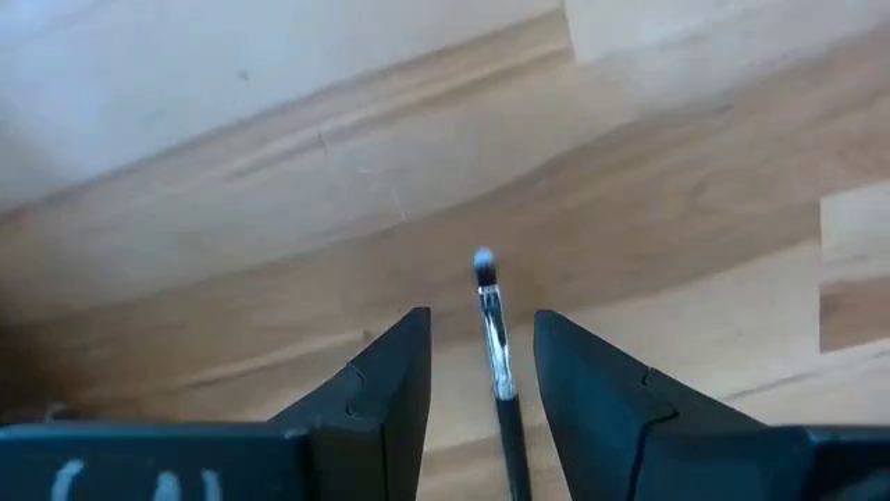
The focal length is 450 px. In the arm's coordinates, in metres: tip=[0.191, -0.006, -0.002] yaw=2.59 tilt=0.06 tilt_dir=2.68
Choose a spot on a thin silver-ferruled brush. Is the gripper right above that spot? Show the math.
Thin silver-ferruled brush: at (495, 347)
Where the gripper would land: (488, 327)
Offset right in the image ≈ 0.002 m
Offset up in the image ≈ -0.006 m
Image right, in the arm's axes = (cos(yaw), sin(yaw)) = (cos(2.59), sin(2.59)) = (-0.852, 0.524)
Image up, in the arm's axes = (-sin(yaw), cos(yaw)) = (-0.524, -0.852)
Move = offset right · image right + offset up · image up = 0.002 · (-0.852, 0.524) + (-0.006) · (-0.524, -0.852) = (0.001, 0.006) m
Target = tip + move = (0.191, -0.006) + (0.001, 0.006) = (0.192, 0.000) m
Distance to move = √(0.001² + 0.006²) = 0.006 m
Lined up (within 0.02 m)? 0.006 < 0.02, so yes
